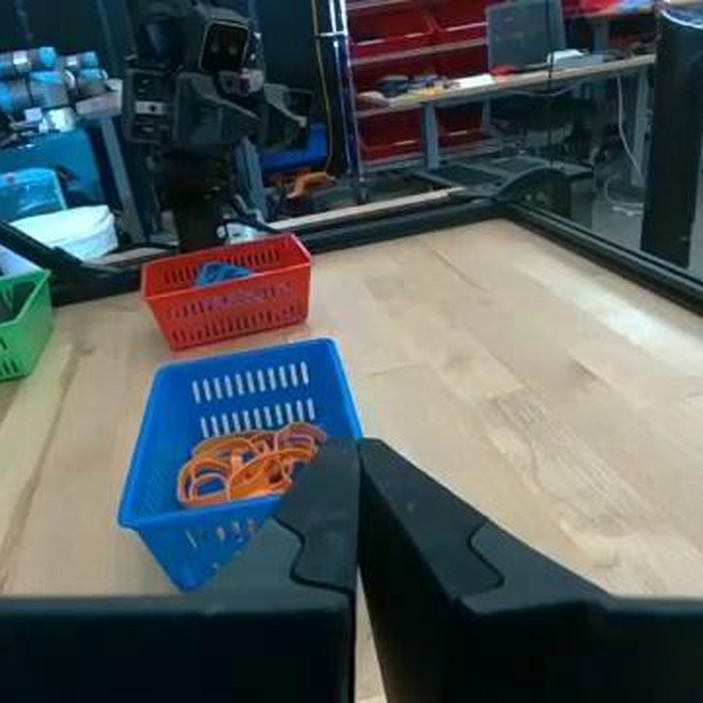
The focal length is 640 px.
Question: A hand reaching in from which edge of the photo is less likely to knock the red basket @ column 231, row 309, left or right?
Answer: Right.

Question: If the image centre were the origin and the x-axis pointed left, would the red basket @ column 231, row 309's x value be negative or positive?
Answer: Positive.

